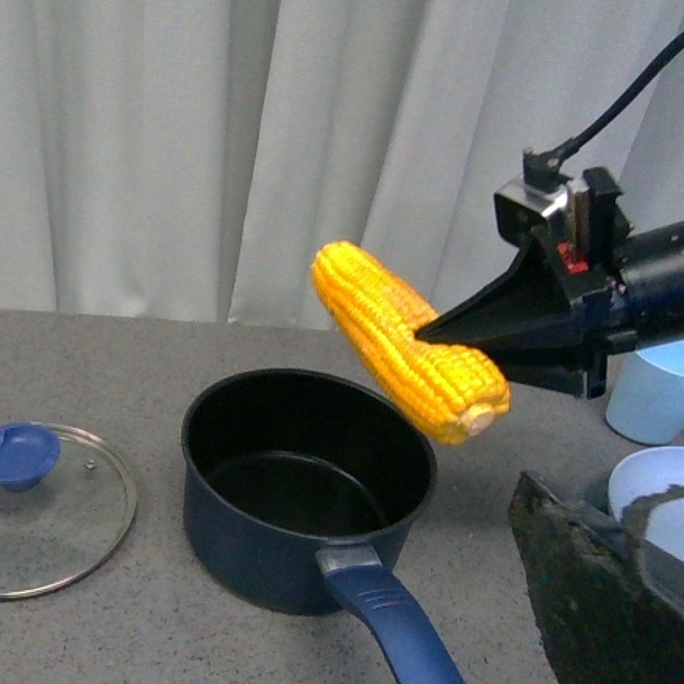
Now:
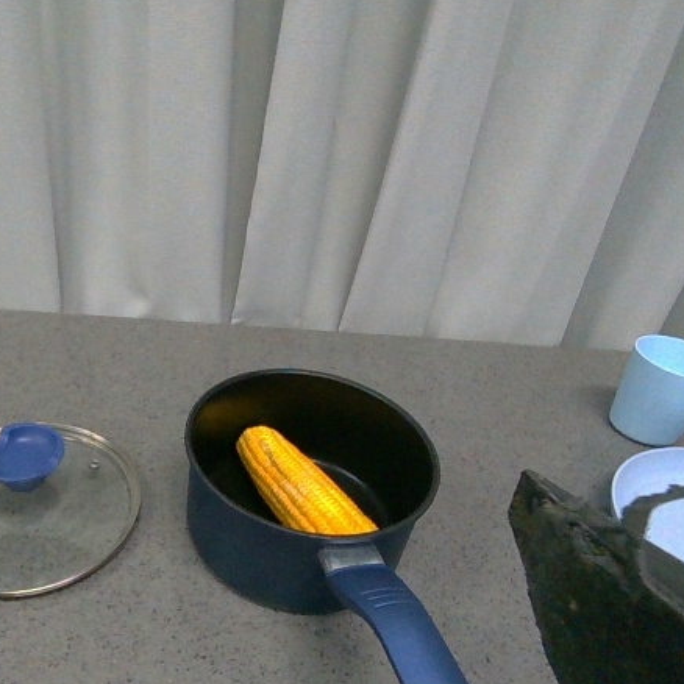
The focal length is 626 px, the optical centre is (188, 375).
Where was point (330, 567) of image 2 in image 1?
[327, 568]
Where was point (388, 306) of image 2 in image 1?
hidden
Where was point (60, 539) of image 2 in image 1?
[55, 540]
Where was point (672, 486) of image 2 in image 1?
[671, 486]
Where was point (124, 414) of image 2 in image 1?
[120, 414]
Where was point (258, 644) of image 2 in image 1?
[255, 645]
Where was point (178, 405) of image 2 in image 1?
[174, 404]
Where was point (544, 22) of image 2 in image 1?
[540, 21]
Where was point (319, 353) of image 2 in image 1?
[316, 353]
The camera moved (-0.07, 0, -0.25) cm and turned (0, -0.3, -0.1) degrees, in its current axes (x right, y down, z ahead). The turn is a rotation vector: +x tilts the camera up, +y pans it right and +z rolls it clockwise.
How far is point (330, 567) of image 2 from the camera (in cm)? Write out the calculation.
Same point in image 1: (327, 568)
Lens distortion: small
With the camera's turn undone = (327, 568) rotated by (0, 0.3, 0.1) degrees = (330, 568)
Shift in y = 568 - 567 = 1 px, too small to triangulate
Depth ≈ 34.9 cm
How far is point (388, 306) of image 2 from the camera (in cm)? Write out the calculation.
Same point in image 1: hidden, so can't triangulate
Depth ≈ 70.0 cm
